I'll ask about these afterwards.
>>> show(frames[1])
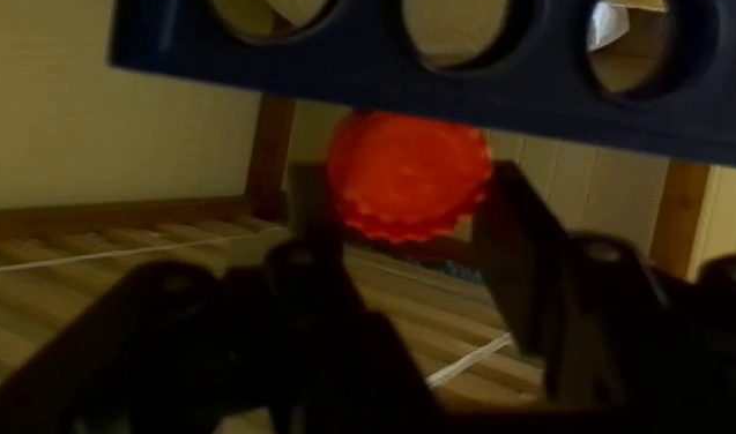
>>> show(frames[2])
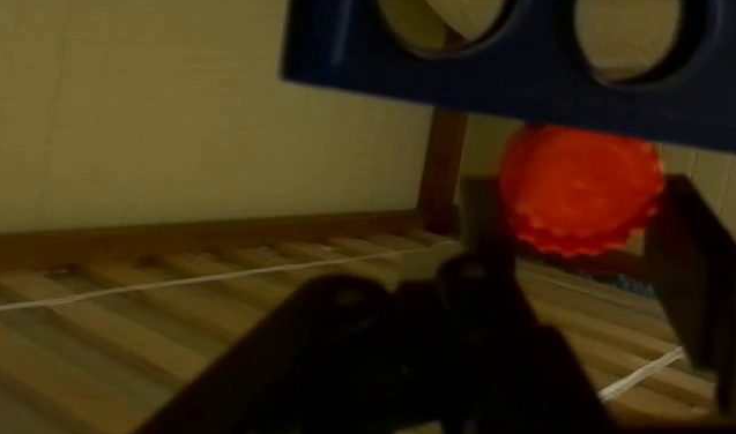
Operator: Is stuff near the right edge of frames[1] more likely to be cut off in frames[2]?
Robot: yes
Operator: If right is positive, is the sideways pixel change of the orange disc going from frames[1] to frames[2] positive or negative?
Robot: positive
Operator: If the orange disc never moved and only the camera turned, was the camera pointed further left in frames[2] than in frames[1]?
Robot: yes
